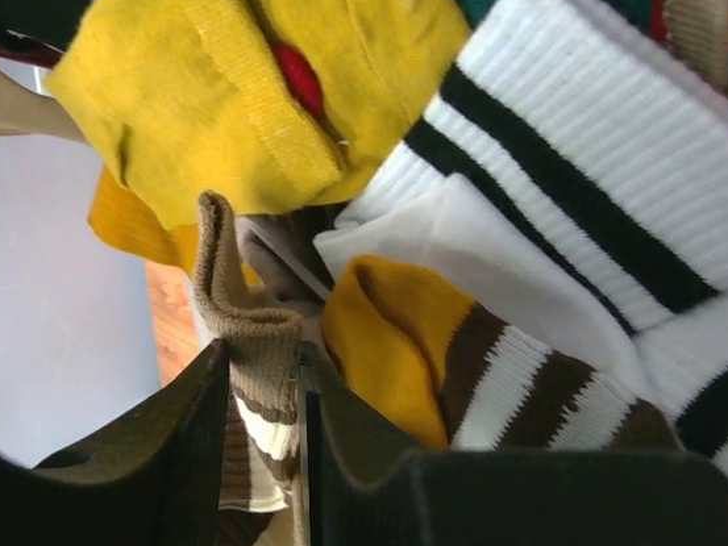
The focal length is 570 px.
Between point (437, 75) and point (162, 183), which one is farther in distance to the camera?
point (162, 183)

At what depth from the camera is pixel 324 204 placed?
0.18 m

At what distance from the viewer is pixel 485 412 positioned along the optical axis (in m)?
0.14

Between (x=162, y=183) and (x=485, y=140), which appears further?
(x=162, y=183)

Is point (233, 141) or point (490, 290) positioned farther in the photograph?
point (233, 141)

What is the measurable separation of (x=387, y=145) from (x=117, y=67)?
0.271 ft

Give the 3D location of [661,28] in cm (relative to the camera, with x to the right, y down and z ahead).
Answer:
(5.6, -4.6, 11.6)

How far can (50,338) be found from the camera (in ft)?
2.15

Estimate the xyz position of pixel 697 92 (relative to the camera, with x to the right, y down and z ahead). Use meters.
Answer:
(0.057, -0.031, 0.106)

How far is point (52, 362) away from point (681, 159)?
722 mm

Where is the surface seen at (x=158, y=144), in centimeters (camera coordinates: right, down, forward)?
(-7.2, -4.5, 19.2)

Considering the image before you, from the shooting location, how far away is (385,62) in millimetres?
130

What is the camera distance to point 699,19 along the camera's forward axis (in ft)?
0.37

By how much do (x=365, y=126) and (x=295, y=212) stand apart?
0.143 ft

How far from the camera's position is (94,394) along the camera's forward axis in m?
0.70

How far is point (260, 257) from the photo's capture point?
191 mm

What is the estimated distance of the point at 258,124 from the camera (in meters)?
0.15

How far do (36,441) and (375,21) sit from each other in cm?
73.7

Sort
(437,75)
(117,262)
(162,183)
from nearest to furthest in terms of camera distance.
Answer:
(437,75)
(162,183)
(117,262)

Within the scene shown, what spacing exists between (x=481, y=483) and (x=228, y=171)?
0.16 meters

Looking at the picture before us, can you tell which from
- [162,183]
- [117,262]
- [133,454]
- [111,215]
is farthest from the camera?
[117,262]

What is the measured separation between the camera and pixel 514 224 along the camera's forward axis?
0.14m
